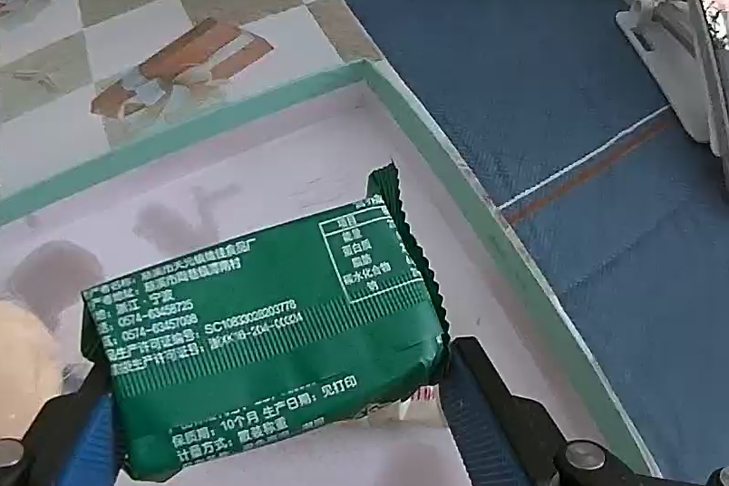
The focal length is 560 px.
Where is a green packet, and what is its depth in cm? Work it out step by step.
Position in the image: (279, 332)
Endpoints: (231, 239), (305, 430)
Size in pixels = sqrt((305 - 231)^2 + (430 - 239)^2) = 205 px
True size ≈ 4.0 cm
Distance from the camera = focal length * true size / size in pixels = 560 * 4.0 / 205 = 10.9 cm
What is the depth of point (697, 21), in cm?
21.5
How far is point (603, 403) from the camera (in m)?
0.16
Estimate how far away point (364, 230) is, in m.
0.11
